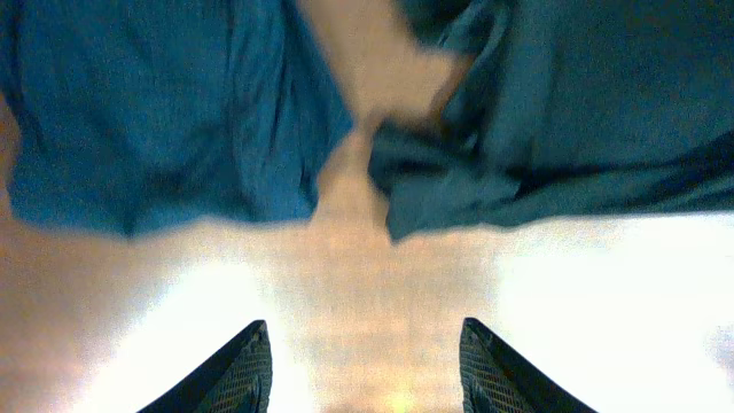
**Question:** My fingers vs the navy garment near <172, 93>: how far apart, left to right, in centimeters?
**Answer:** Left 16.9 cm

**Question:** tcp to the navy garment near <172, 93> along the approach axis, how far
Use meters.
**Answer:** 0.260 m

